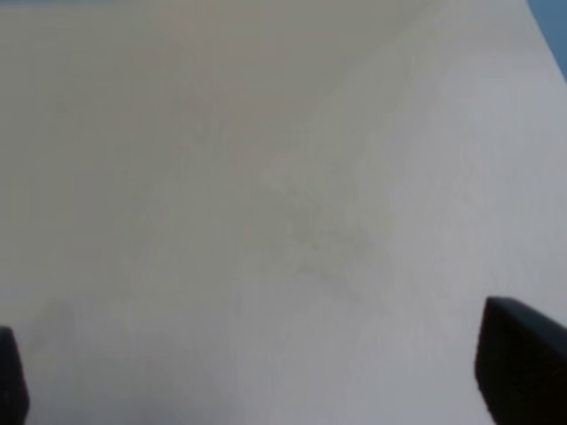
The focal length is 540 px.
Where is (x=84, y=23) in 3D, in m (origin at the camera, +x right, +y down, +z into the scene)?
(-0.208, -0.204, 0.559)

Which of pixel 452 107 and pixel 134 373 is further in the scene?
pixel 452 107

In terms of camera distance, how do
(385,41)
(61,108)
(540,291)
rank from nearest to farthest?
(540,291), (61,108), (385,41)

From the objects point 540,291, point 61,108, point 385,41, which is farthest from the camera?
point 385,41

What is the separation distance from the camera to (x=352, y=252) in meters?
0.421

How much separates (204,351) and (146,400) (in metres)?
0.048

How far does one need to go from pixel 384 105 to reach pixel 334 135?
0.202ft

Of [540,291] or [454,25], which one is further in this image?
[454,25]

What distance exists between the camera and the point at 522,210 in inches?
17.60

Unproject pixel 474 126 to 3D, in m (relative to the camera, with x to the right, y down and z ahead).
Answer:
(0.168, -0.089, 0.497)

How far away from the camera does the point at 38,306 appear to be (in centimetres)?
39.2

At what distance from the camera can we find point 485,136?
0.489 meters

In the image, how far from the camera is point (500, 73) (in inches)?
21.08

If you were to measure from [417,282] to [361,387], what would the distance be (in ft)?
0.304

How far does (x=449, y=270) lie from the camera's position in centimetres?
41.5

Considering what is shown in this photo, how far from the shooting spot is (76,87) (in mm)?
510

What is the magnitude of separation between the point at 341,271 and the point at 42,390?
0.723 ft

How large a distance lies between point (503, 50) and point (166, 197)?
369mm

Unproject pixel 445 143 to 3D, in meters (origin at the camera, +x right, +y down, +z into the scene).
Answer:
(0.139, -0.071, 0.484)

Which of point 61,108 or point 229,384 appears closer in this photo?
point 229,384

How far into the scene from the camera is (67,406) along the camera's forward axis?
35.4 centimetres

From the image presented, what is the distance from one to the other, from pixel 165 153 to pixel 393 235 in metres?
0.206

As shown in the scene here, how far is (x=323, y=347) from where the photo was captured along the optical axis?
0.379m
